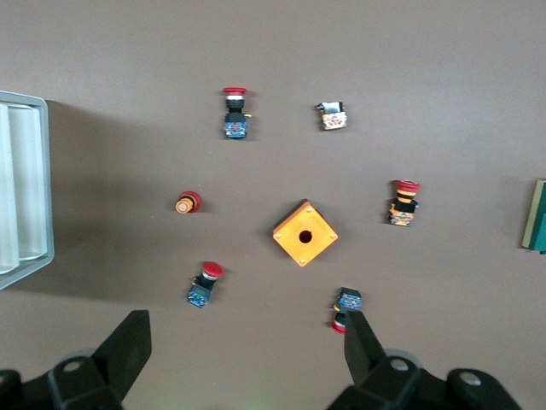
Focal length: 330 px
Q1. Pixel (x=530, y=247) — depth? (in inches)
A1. approximately 22.8in

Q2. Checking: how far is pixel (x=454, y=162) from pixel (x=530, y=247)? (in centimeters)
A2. approximately 20.6cm

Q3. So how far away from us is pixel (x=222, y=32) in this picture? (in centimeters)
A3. approximately 52.3cm

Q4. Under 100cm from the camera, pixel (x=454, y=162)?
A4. yes

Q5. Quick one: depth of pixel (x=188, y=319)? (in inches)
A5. approximately 24.8in

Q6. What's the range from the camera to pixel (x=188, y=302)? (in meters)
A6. approximately 0.622m

